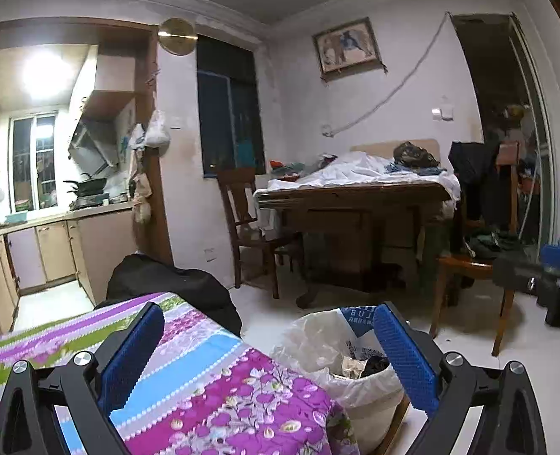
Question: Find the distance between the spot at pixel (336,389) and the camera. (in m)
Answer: 0.30 m

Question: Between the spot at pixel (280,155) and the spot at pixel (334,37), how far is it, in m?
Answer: 1.30 m

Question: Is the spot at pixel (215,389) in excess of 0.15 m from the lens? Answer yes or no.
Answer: Yes

